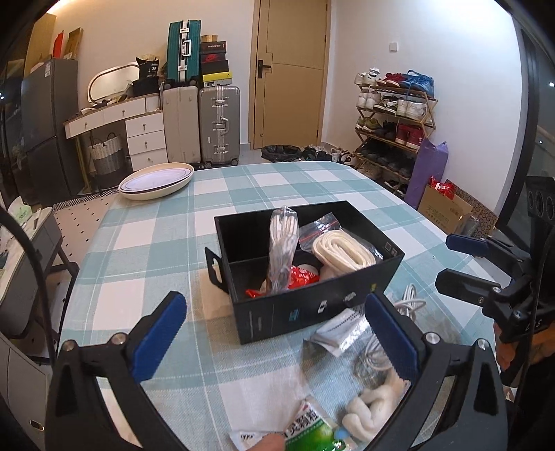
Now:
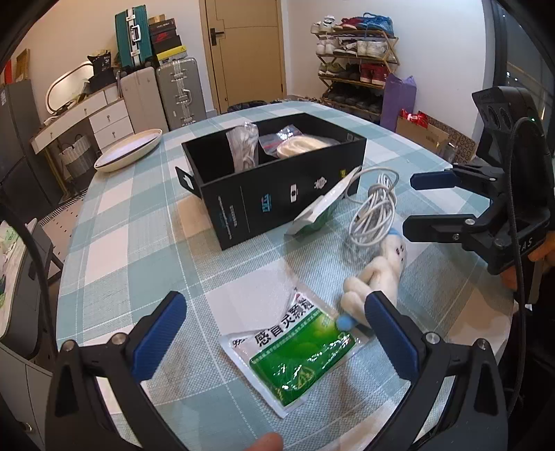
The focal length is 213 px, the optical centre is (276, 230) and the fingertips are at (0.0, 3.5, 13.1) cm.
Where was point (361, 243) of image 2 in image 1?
[373, 366]
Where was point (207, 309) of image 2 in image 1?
[220, 400]
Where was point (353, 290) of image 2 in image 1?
[355, 413]
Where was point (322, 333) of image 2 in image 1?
[320, 440]
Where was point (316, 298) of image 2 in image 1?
[322, 410]
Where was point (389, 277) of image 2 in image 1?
[389, 404]
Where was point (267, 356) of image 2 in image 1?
out of view
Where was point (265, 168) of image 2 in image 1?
[302, 291]
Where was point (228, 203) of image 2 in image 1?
[257, 315]
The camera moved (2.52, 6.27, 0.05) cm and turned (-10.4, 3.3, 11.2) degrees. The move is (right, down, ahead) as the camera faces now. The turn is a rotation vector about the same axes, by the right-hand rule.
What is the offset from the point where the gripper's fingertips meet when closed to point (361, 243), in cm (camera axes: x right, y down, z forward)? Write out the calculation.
In image 1: (373, 366)
Lens distortion: too large to triangulate
Depth ≈ 17.1 cm
Right of the camera ≈ 7.2 cm
Down from the camera ≈ 1.1 cm
From the fingertips = (right, down, depth) − fingertips = (7.2, 1.1, 17.1) − (0.0, 3.5, 13.1) = (7.2, -2.4, 4.0) cm
Between the fingers? no
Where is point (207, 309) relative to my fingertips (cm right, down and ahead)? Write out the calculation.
In image 1: (220, 400)
Lens distortion: too large to triangulate
Depth ≈ 15.7 cm
Right of the camera ≈ -5.5 cm
Down from the camera ≈ 6.4 cm
From the fingertips = (right, down, depth) − fingertips = (-5.5, 6.4, 15.7) − (0.0, 3.5, 13.1) = (-5.5, 2.9, 2.6) cm
Between the fingers? no
